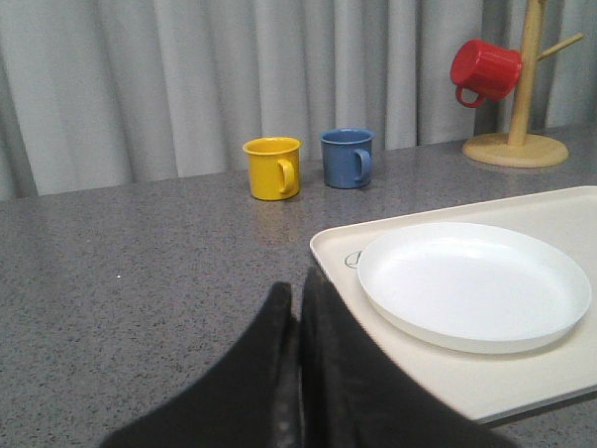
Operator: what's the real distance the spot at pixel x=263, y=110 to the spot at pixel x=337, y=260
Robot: 35.2cm
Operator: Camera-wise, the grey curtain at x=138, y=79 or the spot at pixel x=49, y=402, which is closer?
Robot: the spot at pixel x=49, y=402
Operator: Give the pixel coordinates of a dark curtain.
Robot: I can't answer that: there isn't a dark curtain in the photo.
